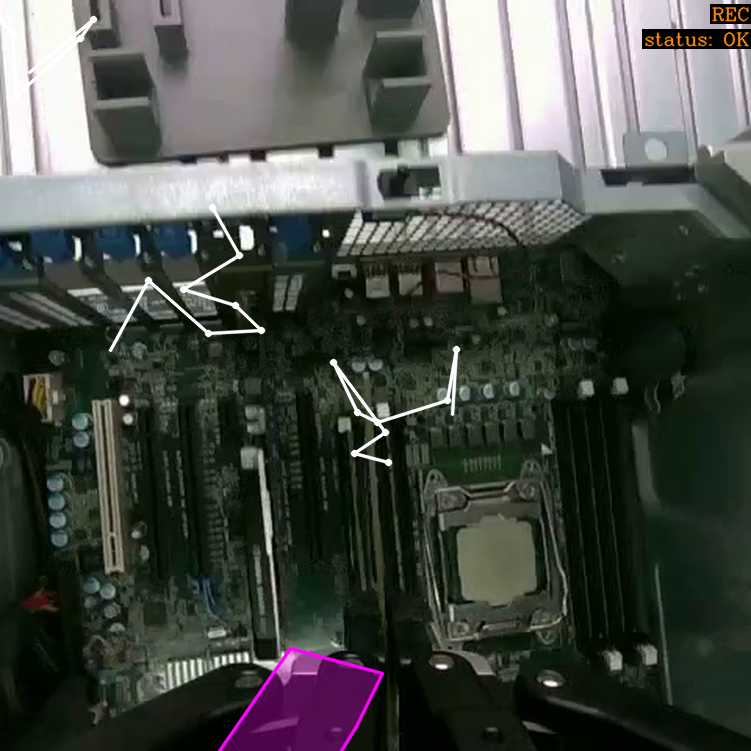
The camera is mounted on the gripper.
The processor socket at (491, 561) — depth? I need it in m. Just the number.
0.333

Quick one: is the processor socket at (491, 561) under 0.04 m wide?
No

